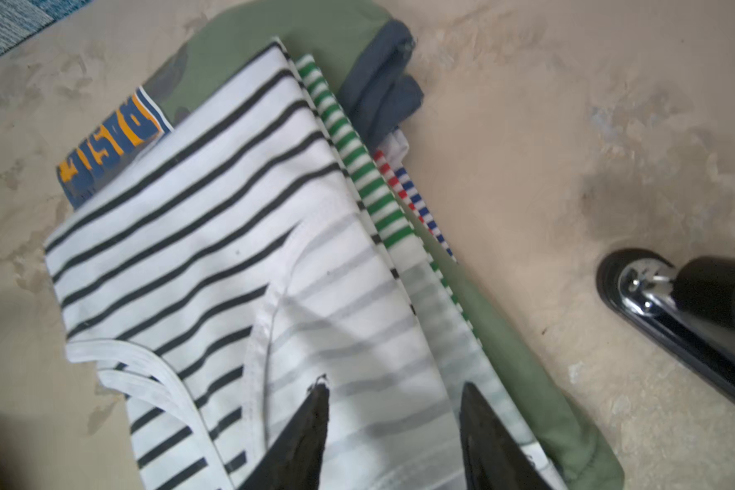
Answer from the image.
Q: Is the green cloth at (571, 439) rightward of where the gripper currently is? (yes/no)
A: yes
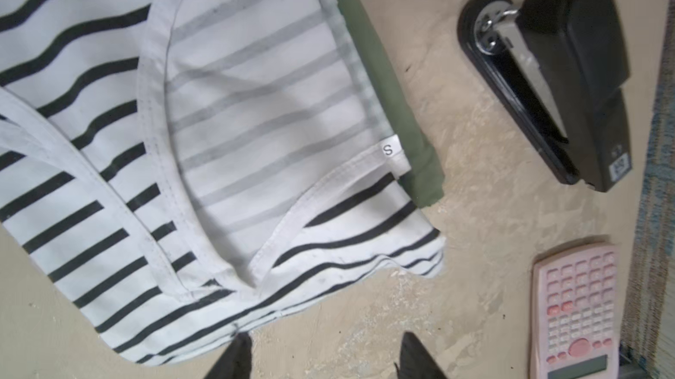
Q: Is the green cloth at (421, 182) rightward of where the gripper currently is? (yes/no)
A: yes
